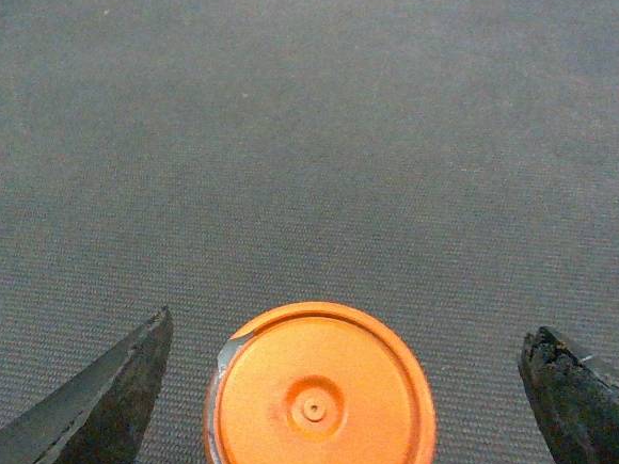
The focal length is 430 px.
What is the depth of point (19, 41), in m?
0.344
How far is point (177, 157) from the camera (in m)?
0.246
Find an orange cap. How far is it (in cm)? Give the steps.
Location: (319, 393)
Endpoints: (209, 389), (429, 389)
Size in the image = 429 - 209 = 220 px
Real size ~ 4.4 cm
Depth = focal length * real size / size in the image = 430 * 4.4 / 220 = 8.6 cm
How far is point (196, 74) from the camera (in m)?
0.302
